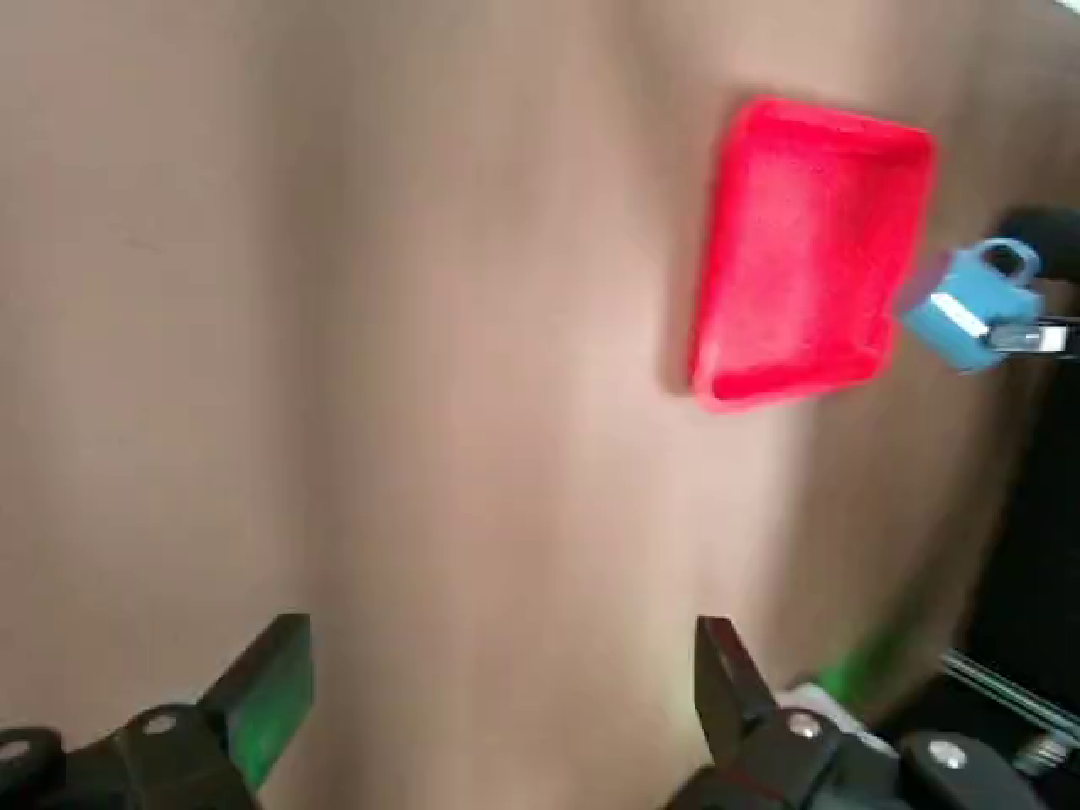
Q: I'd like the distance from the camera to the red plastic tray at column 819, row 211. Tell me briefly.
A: Somewhere near 0.641 m.
